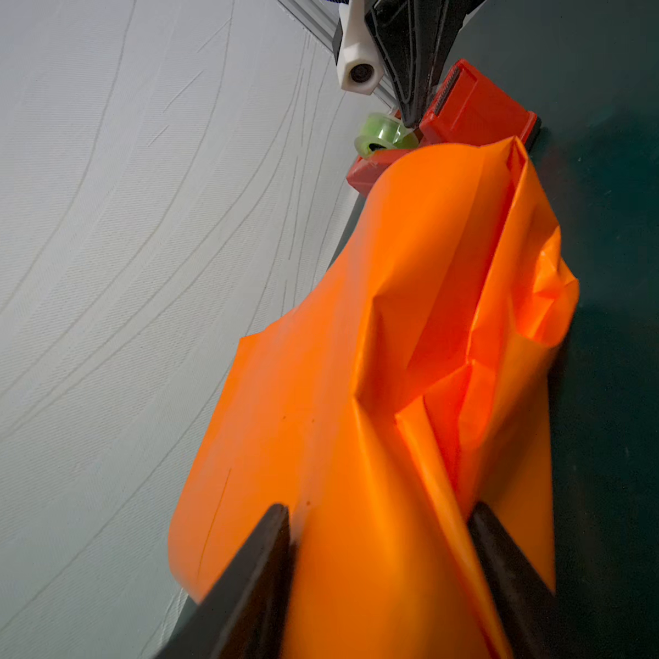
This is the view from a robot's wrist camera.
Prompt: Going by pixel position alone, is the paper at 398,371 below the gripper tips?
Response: no

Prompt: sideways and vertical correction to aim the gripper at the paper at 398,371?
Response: 0.4 cm to the right; 4.5 cm up

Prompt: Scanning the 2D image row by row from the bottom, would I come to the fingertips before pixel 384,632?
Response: no

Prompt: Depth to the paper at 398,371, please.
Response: 7.6 cm

